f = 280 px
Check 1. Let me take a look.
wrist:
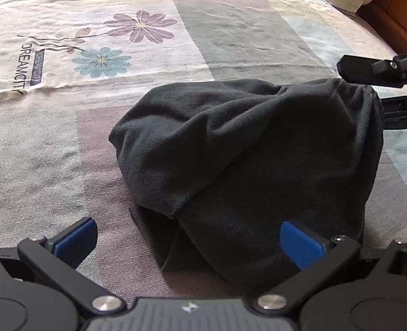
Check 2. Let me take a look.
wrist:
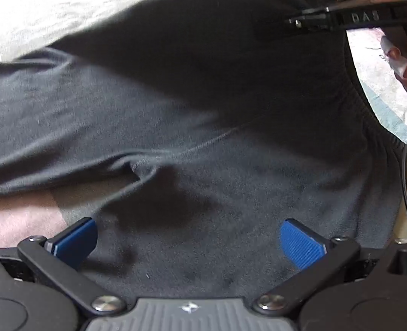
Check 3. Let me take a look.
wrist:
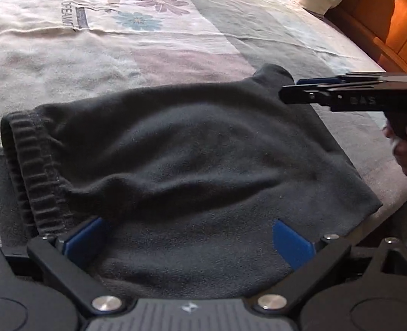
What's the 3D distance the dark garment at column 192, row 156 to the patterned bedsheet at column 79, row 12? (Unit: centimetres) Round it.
29 cm
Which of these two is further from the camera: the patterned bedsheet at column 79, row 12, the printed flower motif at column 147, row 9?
The printed flower motif
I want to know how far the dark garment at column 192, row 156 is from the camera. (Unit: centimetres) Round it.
20 cm
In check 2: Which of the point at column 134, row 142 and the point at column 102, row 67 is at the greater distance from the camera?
The point at column 102, row 67
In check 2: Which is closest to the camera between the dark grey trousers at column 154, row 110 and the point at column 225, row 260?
The point at column 225, row 260
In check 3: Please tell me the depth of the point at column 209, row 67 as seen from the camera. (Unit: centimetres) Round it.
33 cm
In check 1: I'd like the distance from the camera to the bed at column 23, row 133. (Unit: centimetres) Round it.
23 cm
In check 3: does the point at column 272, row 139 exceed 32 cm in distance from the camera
No
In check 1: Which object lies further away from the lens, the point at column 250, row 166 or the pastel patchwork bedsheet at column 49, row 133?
The pastel patchwork bedsheet at column 49, row 133
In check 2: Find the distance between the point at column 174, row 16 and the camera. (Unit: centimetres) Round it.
23 cm
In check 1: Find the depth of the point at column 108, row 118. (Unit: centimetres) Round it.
27 cm
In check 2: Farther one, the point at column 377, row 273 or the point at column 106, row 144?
The point at column 106, row 144
